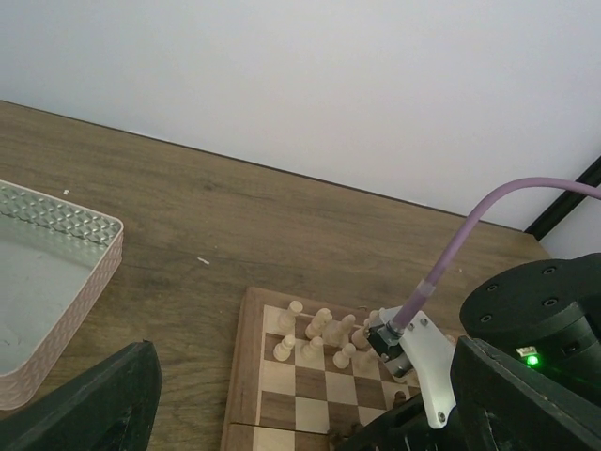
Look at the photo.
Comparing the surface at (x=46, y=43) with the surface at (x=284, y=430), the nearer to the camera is the surface at (x=284, y=430).
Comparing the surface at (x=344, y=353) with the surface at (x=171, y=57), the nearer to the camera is the surface at (x=344, y=353).
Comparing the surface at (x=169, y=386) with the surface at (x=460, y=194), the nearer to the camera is the surface at (x=169, y=386).
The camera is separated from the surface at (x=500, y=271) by 0.67 m.
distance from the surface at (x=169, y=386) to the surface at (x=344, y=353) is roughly 0.16 m
